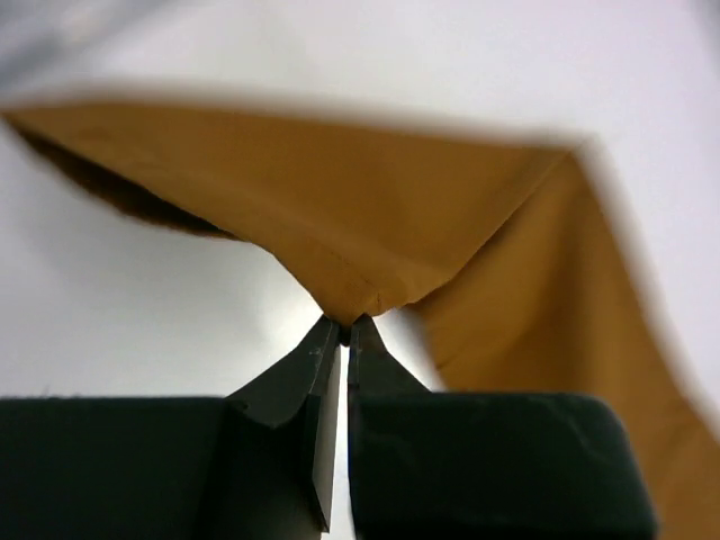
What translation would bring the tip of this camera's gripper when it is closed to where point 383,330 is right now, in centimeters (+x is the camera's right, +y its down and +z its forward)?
(1.8, 1.7, 12.2)

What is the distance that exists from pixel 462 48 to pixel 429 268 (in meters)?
0.144

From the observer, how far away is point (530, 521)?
0.028 metres

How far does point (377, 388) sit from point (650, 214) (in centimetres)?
33.8

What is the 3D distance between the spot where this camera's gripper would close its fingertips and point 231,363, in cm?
12.8

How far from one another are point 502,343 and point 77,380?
25.1cm

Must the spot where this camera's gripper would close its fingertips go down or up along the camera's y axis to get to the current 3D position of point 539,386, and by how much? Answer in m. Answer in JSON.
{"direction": "down", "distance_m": 0.057}

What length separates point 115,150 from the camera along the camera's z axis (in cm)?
22.1

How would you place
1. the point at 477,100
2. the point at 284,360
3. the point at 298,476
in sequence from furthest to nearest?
the point at 477,100
the point at 284,360
the point at 298,476

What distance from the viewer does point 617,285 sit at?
321 mm

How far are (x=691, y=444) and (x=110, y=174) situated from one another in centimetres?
44.5

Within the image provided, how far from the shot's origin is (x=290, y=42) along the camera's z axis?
0.250 m

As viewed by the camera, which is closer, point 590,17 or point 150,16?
point 150,16

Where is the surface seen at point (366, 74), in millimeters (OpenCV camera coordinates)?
(2, -121, 263)

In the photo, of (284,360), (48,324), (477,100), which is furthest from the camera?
(477,100)

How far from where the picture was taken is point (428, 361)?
0.283 meters

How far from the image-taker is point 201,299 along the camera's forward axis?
0.245 metres

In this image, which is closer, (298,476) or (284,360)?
(298,476)

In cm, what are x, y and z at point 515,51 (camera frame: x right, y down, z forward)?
(10.2, -15.0, 29.1)

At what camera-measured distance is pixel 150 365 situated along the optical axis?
239 millimetres

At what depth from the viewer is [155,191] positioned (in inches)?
8.82

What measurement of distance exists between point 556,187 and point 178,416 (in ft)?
1.044

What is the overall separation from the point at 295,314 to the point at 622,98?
0.283 m

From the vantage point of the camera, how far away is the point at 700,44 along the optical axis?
338 millimetres

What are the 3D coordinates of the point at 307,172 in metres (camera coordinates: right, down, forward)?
(-0.031, -0.059, 0.250)

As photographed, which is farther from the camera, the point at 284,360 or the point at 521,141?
the point at 521,141

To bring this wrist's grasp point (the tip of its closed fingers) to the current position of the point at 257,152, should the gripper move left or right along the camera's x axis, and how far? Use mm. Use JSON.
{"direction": "left", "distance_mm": 53}
